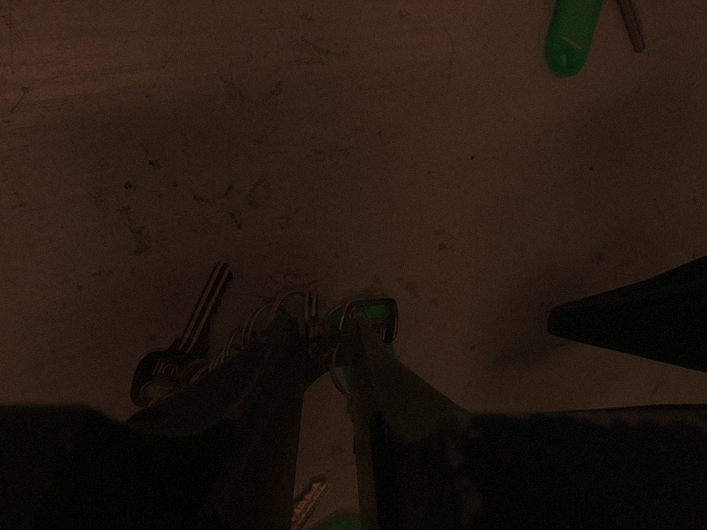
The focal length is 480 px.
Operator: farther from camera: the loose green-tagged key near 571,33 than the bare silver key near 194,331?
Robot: yep
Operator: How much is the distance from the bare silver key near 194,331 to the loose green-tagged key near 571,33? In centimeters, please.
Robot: 17.9
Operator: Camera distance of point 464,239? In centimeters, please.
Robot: 19.3
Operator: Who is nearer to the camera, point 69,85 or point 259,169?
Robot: point 69,85
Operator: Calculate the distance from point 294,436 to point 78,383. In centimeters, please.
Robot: 6.8
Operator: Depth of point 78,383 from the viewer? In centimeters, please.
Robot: 14.1
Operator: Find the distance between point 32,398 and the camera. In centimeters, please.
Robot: 13.6
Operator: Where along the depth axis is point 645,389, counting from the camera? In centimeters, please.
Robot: 27.8
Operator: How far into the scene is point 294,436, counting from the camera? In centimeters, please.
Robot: 13.1
